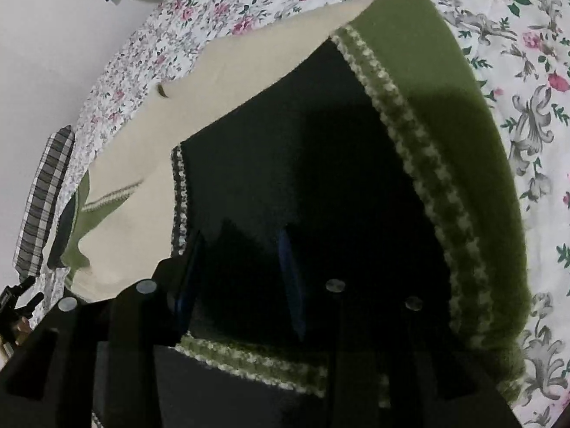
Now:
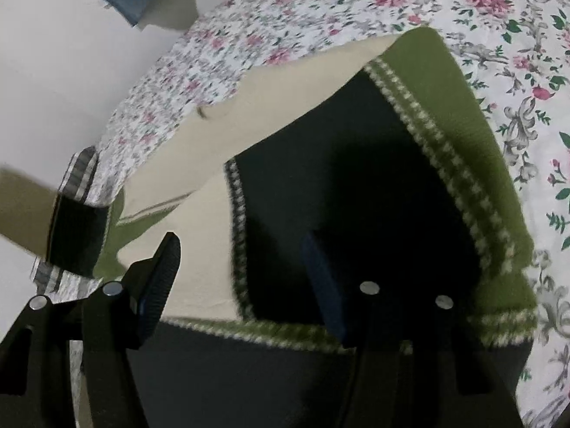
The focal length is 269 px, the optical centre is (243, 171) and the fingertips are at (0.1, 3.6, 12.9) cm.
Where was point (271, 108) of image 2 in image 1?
[224, 84]
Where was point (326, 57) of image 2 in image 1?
[291, 24]
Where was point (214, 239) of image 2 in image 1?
[158, 235]
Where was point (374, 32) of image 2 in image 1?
out of view
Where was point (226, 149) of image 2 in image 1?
[180, 132]
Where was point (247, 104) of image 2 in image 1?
[204, 80]
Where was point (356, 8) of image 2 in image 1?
out of view
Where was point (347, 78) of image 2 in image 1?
[311, 50]
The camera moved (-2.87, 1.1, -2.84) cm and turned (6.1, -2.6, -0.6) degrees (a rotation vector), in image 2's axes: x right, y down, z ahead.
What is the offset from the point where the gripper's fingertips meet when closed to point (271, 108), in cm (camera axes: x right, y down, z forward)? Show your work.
In image 1: (224, 84)
Lens distortion: small
Corrected for the turn = (224, 84) rotated by (-6.1, 2.6, 0.6) degrees = (237, 115)
Shift in x = 237 - 271 = -34 px
Pixels from centre = 237 - 243 = -6 px
Depth = (focal length * move right - pixels from centre * move ahead) / shift = (269 * (-2.87) - (-6) * (-2.84)) / (-34) = (-772.03 - 17.04) / (-34) = -789.07 / (-34) = 23.2 cm
Right of the camera = (x - centre x) * depth / focal length = (271 - 243) * 23.2 / 269 = 2.4 cm
Down from the camera = (y - centre y) * depth / focal length = (108 - 171) * 23.2 / 269 = -5.4 cm
From the fingertips = (right, down, depth) - fingertips = (2.4, -5.4, 23.2) - (0.1, 3.6, 12.9) = (2.3, -9.0, 10.3) cm
Would the fingertips close on that exact spot? no
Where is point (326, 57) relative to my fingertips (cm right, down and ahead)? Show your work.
In image 1: (291, 24)
Lens distortion: too large to triangulate
Depth ≈ 20.4 cm
Right of the camera ≈ 7.0 cm
Down from the camera ≈ -9.5 cm
From the fingertips = (right, down, depth) - fingertips = (7.0, -9.5, 20.4) - (0.1, 3.6, 12.9) = (6.9, -13.1, 7.5) cm
Would the fingertips close on that exact spot? no
